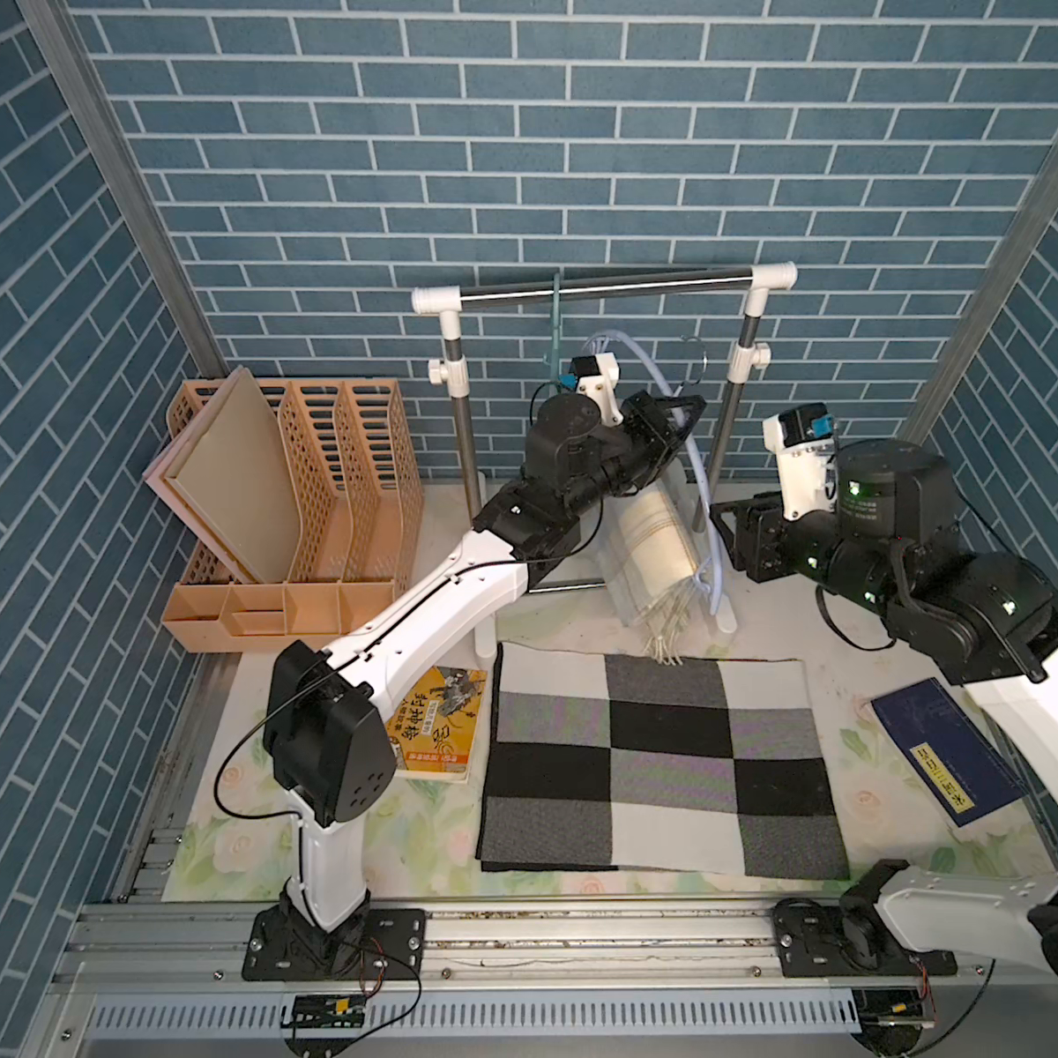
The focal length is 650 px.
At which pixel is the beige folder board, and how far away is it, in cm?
(230, 465), 94.9 cm
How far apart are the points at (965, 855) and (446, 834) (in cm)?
66.0
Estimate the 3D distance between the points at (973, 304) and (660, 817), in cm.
88.5
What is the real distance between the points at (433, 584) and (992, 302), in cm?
94.6
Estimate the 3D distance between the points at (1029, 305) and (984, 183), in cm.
18.0
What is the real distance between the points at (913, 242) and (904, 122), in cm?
17.0
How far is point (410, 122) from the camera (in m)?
0.800
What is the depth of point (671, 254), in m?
0.929
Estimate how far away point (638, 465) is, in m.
0.646
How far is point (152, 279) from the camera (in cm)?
91.8
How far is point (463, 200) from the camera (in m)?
0.870
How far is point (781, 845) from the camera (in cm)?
82.1
